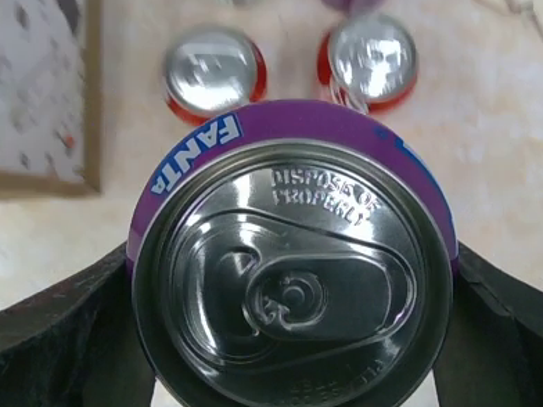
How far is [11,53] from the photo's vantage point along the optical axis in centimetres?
30.1

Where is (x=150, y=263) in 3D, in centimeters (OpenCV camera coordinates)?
(-2.1, 1.0, 9.9)

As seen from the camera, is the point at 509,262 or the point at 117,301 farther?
the point at 509,262

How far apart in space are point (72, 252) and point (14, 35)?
0.179 meters

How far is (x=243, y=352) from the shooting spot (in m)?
0.099

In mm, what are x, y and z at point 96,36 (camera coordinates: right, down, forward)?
(-138, -132, 430)

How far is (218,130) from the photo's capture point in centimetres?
10.2

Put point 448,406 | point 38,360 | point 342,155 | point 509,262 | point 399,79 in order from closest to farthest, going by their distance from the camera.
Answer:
point 38,360
point 342,155
point 448,406
point 399,79
point 509,262

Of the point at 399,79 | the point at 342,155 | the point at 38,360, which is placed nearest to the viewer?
the point at 38,360

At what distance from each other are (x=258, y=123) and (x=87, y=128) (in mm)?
358

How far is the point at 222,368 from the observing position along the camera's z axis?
0.100 m

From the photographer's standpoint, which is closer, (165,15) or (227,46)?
(227,46)

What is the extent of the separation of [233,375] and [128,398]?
23mm

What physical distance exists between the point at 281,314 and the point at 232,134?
0.033 meters

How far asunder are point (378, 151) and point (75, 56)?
1.176 feet

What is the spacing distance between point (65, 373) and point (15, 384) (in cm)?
1.3

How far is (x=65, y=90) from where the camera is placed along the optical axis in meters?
0.386

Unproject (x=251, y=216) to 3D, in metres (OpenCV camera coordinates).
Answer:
(-0.003, 0.002, 0.096)

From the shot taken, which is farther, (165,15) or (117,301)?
(165,15)

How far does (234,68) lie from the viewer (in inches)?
12.43

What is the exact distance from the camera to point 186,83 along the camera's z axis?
0.316m

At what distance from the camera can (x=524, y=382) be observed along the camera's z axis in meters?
0.075

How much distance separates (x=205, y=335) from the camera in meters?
0.099
